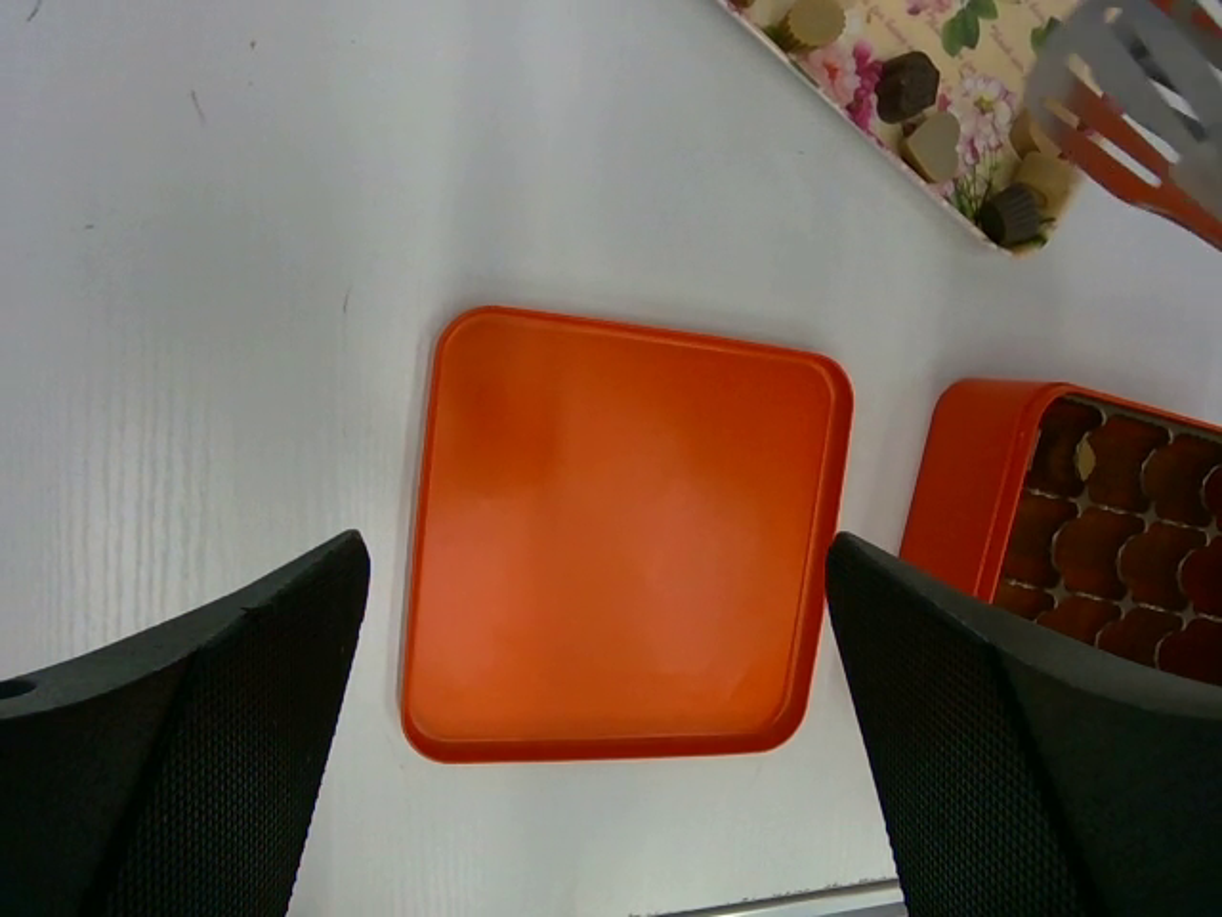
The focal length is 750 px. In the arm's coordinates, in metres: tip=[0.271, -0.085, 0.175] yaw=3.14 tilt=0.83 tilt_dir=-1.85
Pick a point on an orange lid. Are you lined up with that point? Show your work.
Orange lid: pixel (631, 486)
Spot straight below the gripper: (484, 473)
Error right in the picture ≈ 0.063 m
Error up in the picture ≈ -0.008 m
Picture right, in the arm's axes = (cos(yaw), sin(yaw)) = (cos(3.14), sin(3.14)) = (-1.000, 0.002)
Picture up, in the arm's axes = (-sin(yaw), cos(yaw)) = (-0.002, -1.000)
Move = error right × picture right + error up × picture up = 0.063 × (-1.000, 0.002) + (-0.008) × (-0.002, -1.000) = (-0.063, 0.008) m
Target = tip + move = (0.271, -0.085) + (-0.063, 0.008) = (0.208, -0.077) m
Length of the move = √((-0.063)² + 0.008²) = 0.064 m
Lined up (within 0.02 m)? 0.064 ≥ 0.02, so no
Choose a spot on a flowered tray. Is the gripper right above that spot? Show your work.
Flowered tray: pixel (982, 42)
Spot straight below the gripper: (484, 473)
Error right in the picture ≈ 0.227 m
Error up in the picture ≈ 0.191 m
Picture right, in the arm's axes = (cos(yaw), sin(yaw)) = (cos(3.14), sin(3.14)) = (-1.000, 0.002)
Picture up, in the arm's axes = (-sin(yaw), cos(yaw)) = (-0.002, -1.000)
Move = error right × picture right + error up × picture up = 0.227 × (-1.000, 0.002) + 0.191 × (-0.002, -1.000) = (-0.227, -0.191) m
Target = tip + move = (0.271, -0.085) + (-0.227, -0.191) = (0.044, -0.276) m
Length of the move = √((-0.227)² + (-0.191)²) = 0.297 m
Lined up (within 0.02 m)? 0.297 ≥ 0.02, so no
